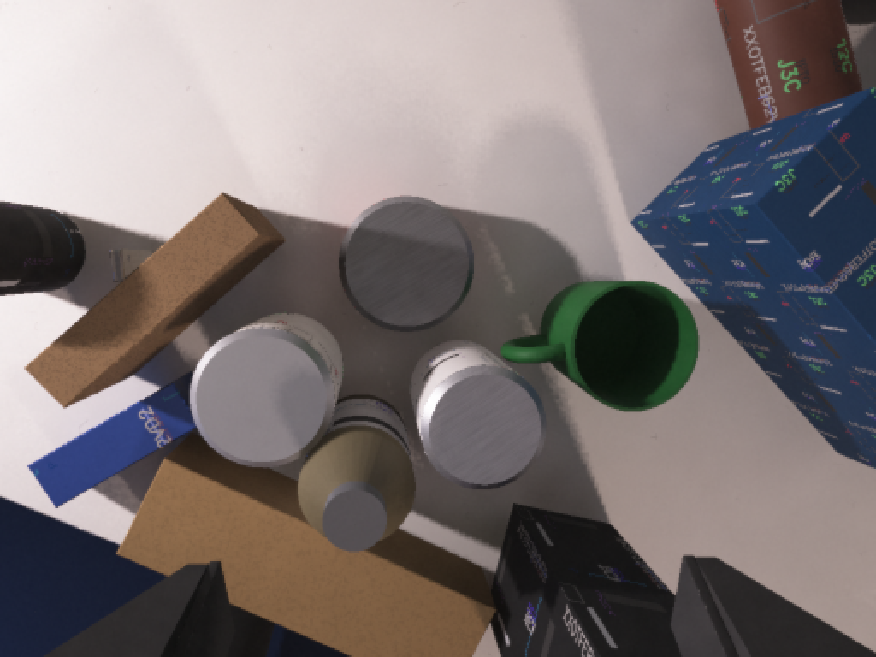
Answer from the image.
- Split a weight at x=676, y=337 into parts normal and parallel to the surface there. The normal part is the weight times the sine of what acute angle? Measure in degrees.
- around 2°
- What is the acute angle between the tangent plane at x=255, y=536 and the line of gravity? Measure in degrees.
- around 90°
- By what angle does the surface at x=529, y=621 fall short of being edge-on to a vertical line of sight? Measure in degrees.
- around 0°
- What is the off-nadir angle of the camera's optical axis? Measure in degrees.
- around 8°
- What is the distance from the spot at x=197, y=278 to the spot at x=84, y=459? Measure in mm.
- around 150 mm
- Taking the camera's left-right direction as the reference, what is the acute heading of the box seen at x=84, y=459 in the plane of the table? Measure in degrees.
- around 30°
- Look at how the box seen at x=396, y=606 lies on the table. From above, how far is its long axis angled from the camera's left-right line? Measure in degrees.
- around 27°
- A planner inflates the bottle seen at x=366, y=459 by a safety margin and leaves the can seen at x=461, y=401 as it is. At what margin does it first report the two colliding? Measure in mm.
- around 11 mm
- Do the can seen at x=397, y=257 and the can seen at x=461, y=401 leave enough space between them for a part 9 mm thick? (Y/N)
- Y
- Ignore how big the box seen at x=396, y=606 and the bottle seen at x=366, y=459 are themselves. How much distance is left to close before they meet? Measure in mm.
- around 13 mm
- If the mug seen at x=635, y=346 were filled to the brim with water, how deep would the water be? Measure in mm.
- around 81 mm
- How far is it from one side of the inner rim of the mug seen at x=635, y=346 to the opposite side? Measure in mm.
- around 71 mm
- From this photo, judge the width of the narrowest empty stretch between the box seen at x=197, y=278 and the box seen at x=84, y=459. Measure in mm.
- around 16 mm
